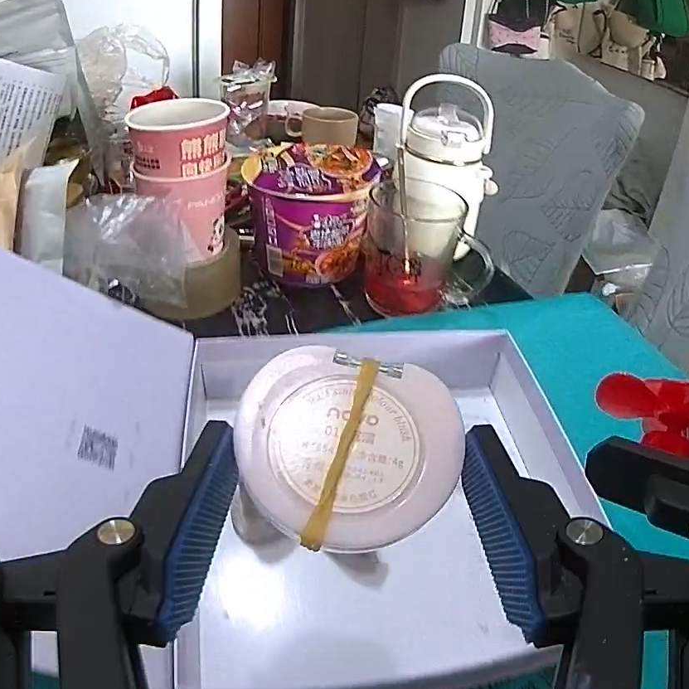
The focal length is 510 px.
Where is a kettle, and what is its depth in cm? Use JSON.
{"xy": [445, 144], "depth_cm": 44.3}
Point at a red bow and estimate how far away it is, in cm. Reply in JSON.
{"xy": [667, 406], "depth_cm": 14.1}
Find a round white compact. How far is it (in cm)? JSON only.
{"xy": [404, 466], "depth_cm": 10.4}
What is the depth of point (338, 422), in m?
0.109
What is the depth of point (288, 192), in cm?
41.4
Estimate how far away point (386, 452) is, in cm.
10.6
